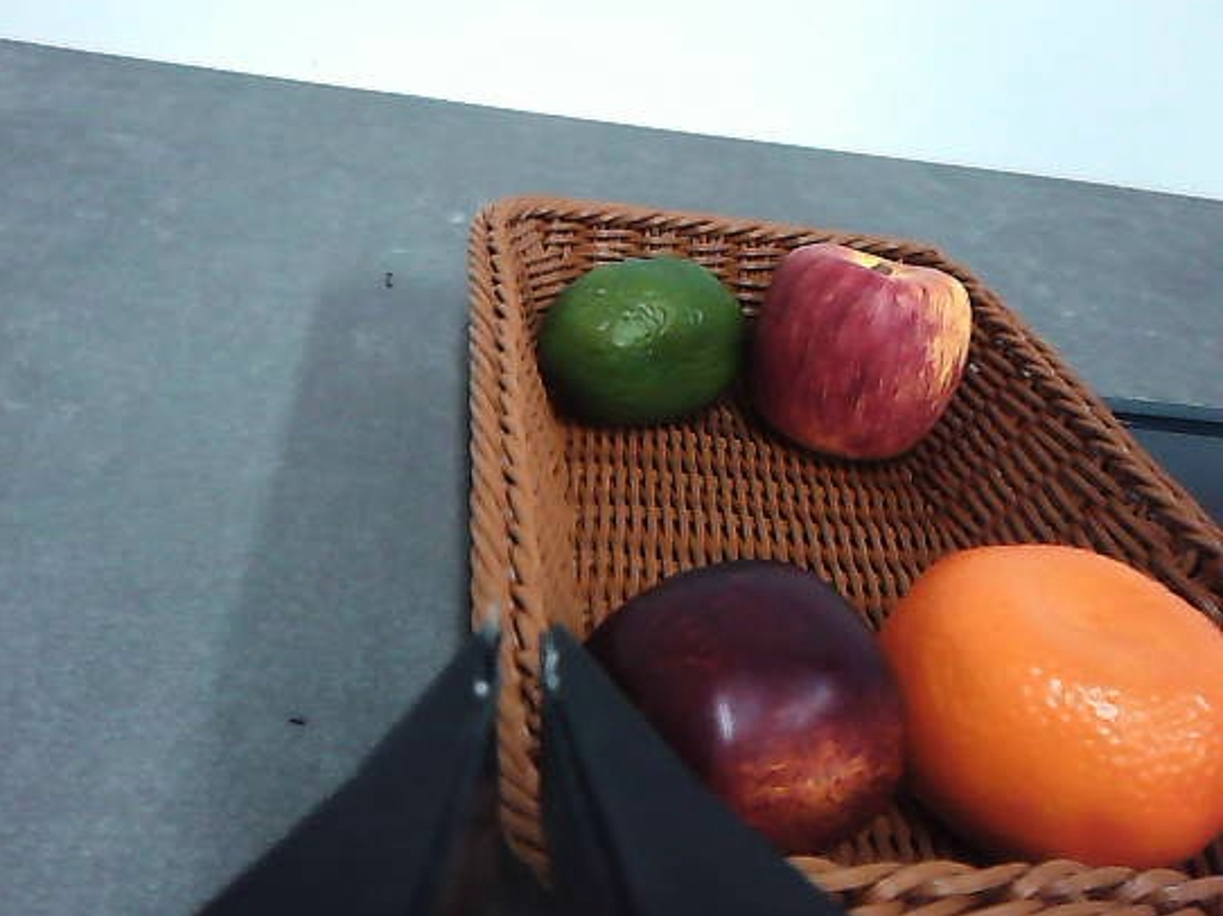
[request] To end up at the basket near <583, 511>, should the orange near <1059, 680> be nudged left or right?
[reply] Left
[request] I'm curious, is the red apple near <858, 357> narrower than 3 cm? Reply YES or NO.
[reply] NO
[request] hey, in this photo is the basket near <583, 511> on the left or right side of the red apple near <858, 357>?
[reply] Left
[request] quick depth q: does the basket near <583, 511> need to go farther from the cam or closer to the cam to get to the orange near <1059, 680>?
[reply] Closer
